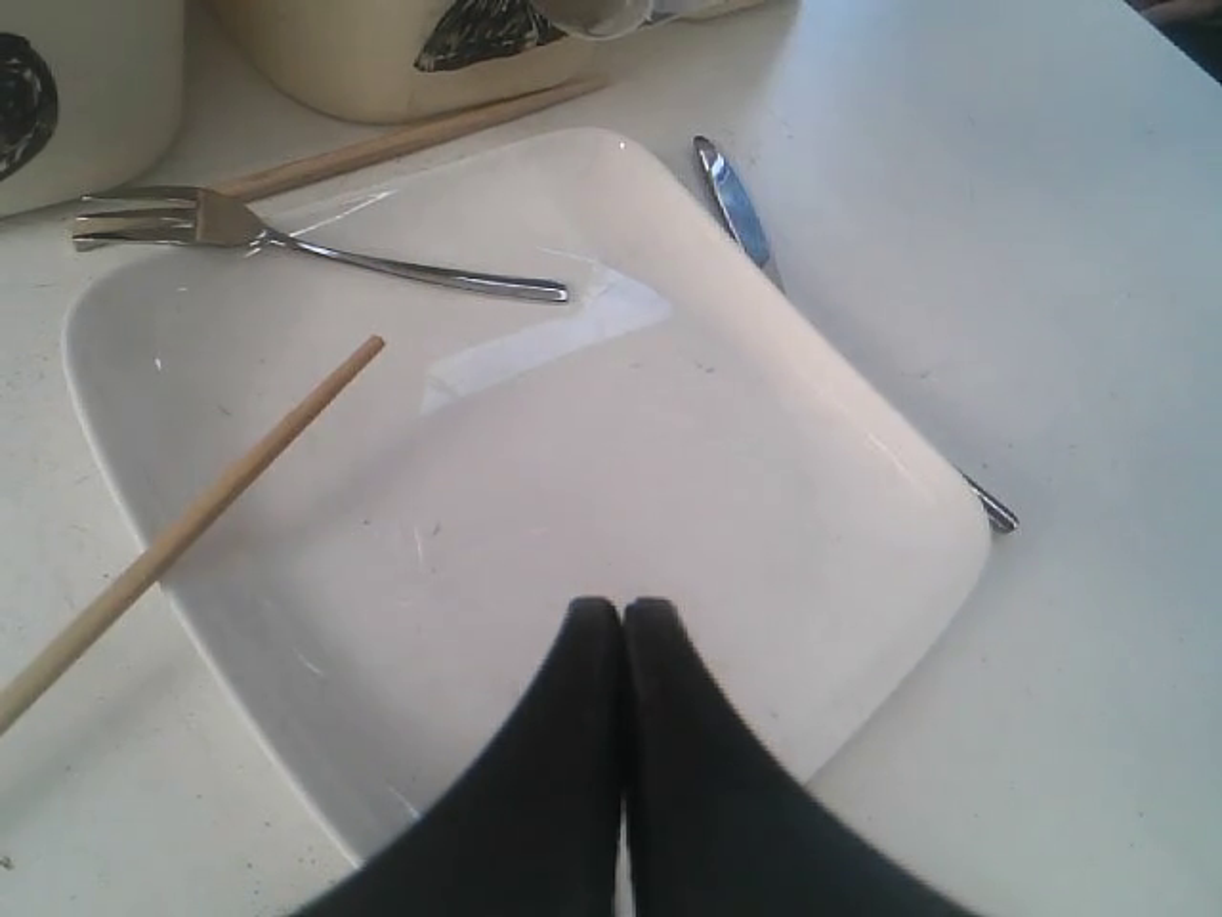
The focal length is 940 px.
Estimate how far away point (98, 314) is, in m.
0.284
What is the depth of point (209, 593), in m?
0.250
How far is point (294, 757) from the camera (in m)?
0.233
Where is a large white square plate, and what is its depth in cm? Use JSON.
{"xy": [629, 461], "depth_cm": 31.3}
